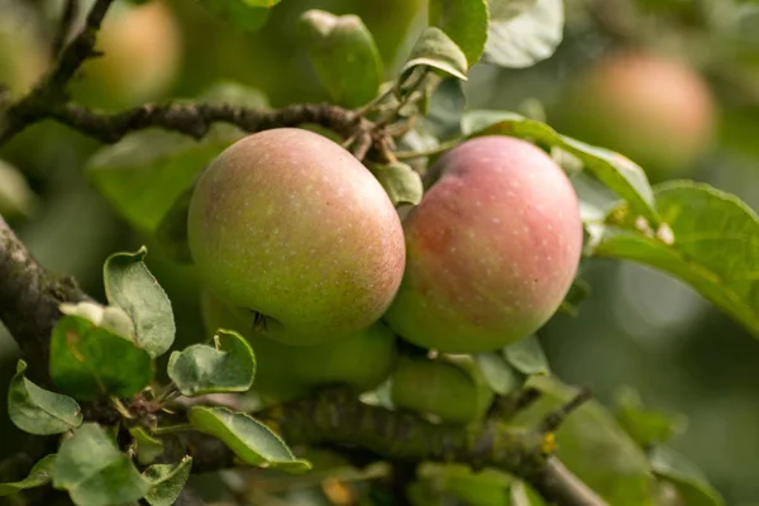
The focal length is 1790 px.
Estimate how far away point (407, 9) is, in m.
0.812
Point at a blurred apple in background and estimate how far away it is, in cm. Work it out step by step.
Pixel: (641, 111)
Edge pixels: (562, 94), (714, 128)
Size in pixels = sqrt((714 - 562)^2 + (128 - 94)^2) = 156 px
Actual size ≈ 7.9 cm
Distance from the camera = focal length * actual size / size in pixels = 1790 * 7.9 / 156 = 90.6 cm
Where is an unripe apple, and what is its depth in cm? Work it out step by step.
Pixel: (296, 237)
Edge pixels: (213, 161), (382, 313)
Size in pixels = sqrt((382 - 213)^2 + (313 - 161)^2) = 227 px
Actual size ≈ 6.2 cm
Distance from the camera = focal length * actual size / size in pixels = 1790 * 6.2 / 227 = 48.9 cm
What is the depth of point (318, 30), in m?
0.556
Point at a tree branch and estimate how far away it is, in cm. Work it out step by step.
Pixel: (203, 119)
Edge pixels: (0, 134), (364, 119)
Size in pixels = sqrt((364 - 0)^2 + (134 - 119)^2) = 364 px
Actual size ≈ 11.4 cm
Distance from the camera = focal length * actual size / size in pixels = 1790 * 11.4 / 364 = 56.1 cm
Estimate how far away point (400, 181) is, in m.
0.523
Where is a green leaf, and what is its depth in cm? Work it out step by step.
Pixel: (585, 153)
Edge pixels: (473, 110), (653, 194)
Size in pixels = sqrt((653 - 473)^2 + (194 - 110)^2) = 199 px
Actual size ≈ 6.2 cm
Distance from the camera = focal length * actual size / size in pixels = 1790 * 6.2 / 199 = 55.8 cm
